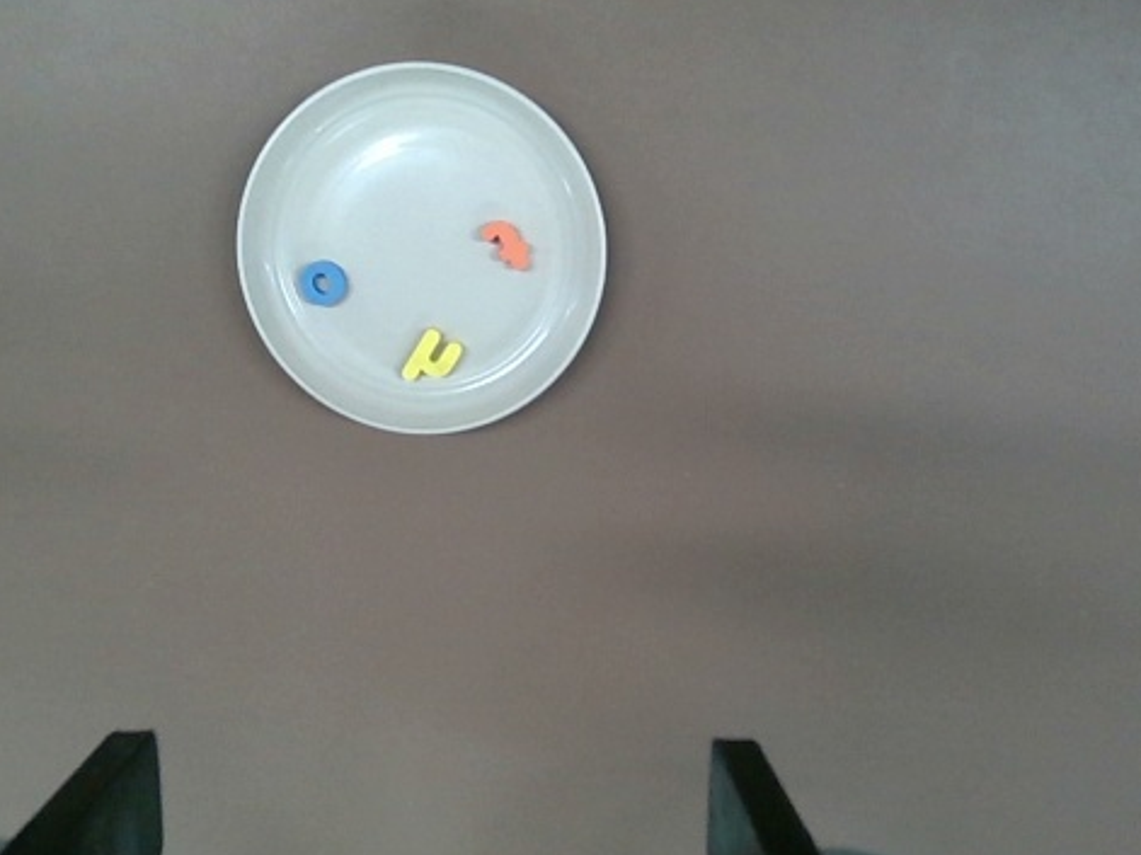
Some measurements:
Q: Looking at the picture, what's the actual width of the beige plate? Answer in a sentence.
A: It's about 20.0cm across.
